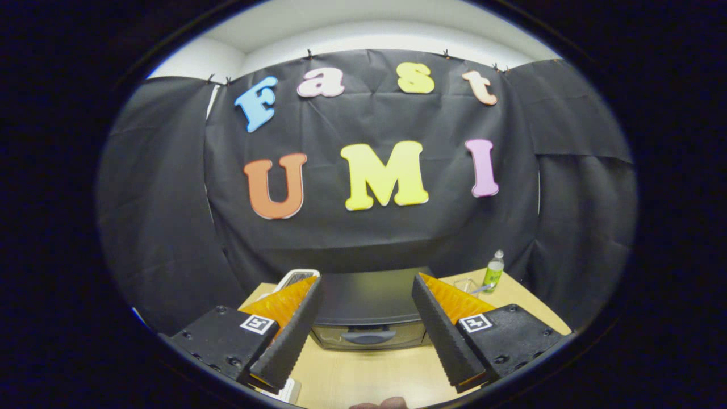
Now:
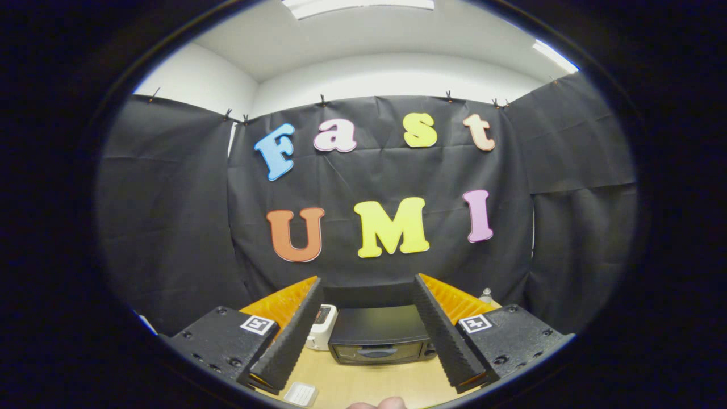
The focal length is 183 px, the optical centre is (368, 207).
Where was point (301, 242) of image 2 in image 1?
[281, 195]
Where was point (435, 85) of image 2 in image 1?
[432, 45]
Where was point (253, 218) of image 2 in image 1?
[230, 174]
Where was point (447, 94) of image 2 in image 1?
[445, 52]
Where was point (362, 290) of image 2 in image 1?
[351, 250]
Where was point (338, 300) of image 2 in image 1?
[322, 264]
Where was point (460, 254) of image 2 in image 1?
[463, 209]
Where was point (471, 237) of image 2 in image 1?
[475, 191]
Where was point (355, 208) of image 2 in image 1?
[342, 152]
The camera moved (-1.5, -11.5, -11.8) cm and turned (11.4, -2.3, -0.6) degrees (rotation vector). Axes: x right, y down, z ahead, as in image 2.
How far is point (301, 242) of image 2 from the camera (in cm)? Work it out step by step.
Same point in image 1: (281, 195)
Lens distortion: too large to triangulate
Depth by eye ≈ 84.4 cm
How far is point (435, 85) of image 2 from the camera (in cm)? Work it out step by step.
Same point in image 1: (432, 45)
Lens distortion: too large to triangulate
Depth by eye ≈ 102.5 cm
